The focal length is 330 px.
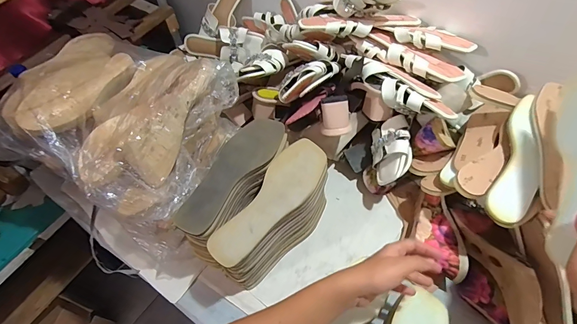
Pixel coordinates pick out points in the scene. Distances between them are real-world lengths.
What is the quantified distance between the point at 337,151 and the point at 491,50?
35.3 centimetres

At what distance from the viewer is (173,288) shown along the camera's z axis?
24.20 inches

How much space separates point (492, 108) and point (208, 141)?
1.838 ft

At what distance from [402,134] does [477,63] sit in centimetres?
25.3

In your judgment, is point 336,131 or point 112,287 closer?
point 336,131

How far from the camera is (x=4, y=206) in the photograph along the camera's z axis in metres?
0.927

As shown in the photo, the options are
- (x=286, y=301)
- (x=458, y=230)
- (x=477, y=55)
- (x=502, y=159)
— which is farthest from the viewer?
(x=477, y=55)

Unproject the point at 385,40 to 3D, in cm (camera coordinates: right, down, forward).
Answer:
(19.4, -24.5, 66.2)

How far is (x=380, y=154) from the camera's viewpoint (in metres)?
0.628

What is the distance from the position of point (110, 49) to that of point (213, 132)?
29.5cm

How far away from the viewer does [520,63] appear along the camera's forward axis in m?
0.617

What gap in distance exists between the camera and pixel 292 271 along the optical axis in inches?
24.29

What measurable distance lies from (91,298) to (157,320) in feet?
0.887

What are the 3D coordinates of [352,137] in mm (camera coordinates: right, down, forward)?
(134, -50, 685)

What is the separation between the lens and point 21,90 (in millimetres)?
578

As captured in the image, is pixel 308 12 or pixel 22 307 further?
pixel 22 307

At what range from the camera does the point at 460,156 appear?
56.9 cm

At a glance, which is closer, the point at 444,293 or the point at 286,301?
the point at 286,301

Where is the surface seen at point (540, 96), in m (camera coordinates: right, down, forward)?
(0.410, -0.106, 0.537)

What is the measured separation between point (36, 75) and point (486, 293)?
85.6cm

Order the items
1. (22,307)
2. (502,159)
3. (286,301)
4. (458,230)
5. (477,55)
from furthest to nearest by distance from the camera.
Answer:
(22,307), (477,55), (458,230), (502,159), (286,301)

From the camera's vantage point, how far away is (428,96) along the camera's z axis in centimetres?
56.2

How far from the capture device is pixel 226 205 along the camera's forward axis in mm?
522
